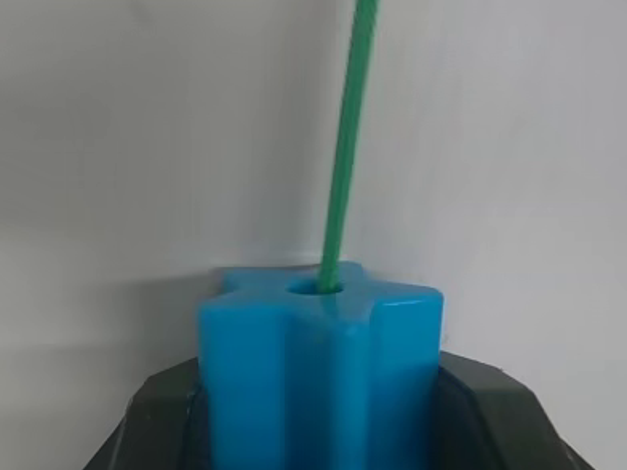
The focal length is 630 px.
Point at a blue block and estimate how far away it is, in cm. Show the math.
Pixel: (317, 381)
Opposite edges: (209, 394), (429, 411)
Span in the image = sqrt((429 - 209)**2 + (411 - 394)**2) = 221 px
Real span ~ 3.0 cm
Depth = focal length * real span / span in the image = 630 * 3.0 / 221 = 8.6 cm
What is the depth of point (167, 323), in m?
0.106
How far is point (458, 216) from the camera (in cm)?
10.4
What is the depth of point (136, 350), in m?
0.107
